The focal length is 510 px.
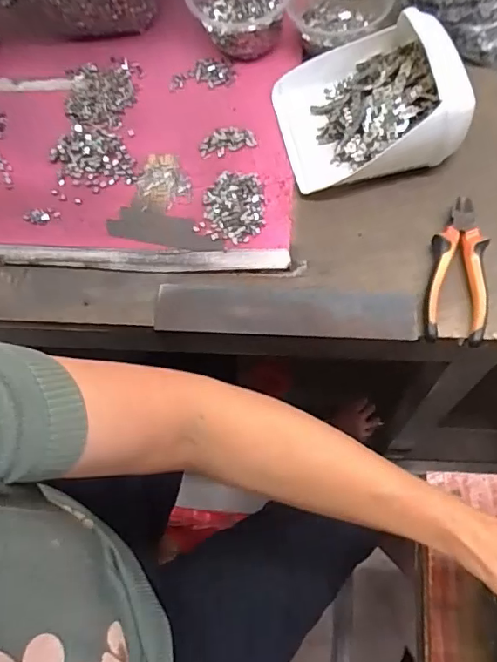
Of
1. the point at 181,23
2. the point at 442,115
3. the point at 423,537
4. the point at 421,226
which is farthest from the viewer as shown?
the point at 181,23

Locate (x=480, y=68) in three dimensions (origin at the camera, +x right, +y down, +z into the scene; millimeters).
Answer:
(265, -293, 584)

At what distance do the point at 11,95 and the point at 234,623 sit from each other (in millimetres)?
622

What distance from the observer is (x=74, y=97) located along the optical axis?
2.022ft

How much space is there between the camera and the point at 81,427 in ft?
0.959

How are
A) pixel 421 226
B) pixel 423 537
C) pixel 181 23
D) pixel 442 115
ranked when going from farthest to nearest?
pixel 181 23
pixel 421 226
pixel 442 115
pixel 423 537

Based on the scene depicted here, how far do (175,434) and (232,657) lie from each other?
27.6 centimetres

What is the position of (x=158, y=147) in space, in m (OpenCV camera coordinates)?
(-0.093, -0.193, 0.581)

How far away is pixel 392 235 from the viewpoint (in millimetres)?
521

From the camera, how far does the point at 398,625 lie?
3.082 ft

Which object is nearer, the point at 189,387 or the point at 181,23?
the point at 189,387

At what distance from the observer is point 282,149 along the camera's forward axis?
0.567 meters

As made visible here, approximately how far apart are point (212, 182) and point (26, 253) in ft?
0.655

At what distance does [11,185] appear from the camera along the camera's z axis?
0.580 metres

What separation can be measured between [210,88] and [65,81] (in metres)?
0.168

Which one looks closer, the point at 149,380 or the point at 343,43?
the point at 149,380

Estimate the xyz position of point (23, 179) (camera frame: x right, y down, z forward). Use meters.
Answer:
(-0.234, -0.156, 0.582)

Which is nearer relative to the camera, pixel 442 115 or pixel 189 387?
pixel 189 387

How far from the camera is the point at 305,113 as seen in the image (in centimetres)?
57.1

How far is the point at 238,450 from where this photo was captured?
0.352m

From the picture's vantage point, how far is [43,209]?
1.839 ft

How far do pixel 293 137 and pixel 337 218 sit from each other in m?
0.104

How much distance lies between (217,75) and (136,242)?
22.4 centimetres
